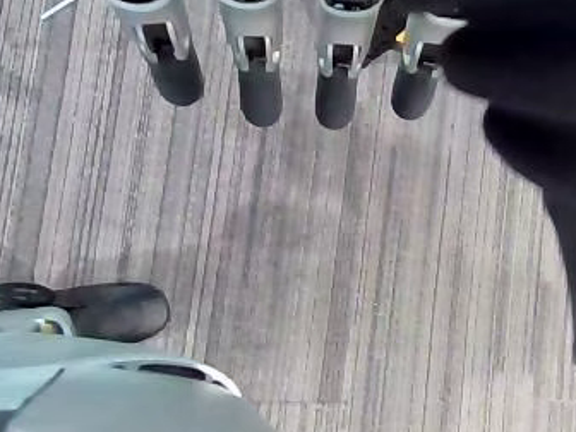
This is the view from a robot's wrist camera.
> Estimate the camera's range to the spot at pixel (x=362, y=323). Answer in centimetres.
Along the camera's viewing axis, the spot at pixel (x=362, y=323) is 67 centimetres out.
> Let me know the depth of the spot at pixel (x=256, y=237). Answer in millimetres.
Measured from the camera, the spot at pixel (x=256, y=237) is 639 millimetres away.
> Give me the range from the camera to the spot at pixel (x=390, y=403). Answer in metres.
The camera is separated from the spot at pixel (x=390, y=403) by 0.68 metres.
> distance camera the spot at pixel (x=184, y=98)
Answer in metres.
From the lens, the spot at pixel (x=184, y=98) is about 0.18 metres away.
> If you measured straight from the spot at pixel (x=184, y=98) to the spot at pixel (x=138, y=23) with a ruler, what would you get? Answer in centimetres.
The actual distance between the spot at pixel (x=184, y=98) and the spot at pixel (x=138, y=23) is close to 5 centimetres.
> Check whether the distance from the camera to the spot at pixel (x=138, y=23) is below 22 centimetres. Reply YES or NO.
YES
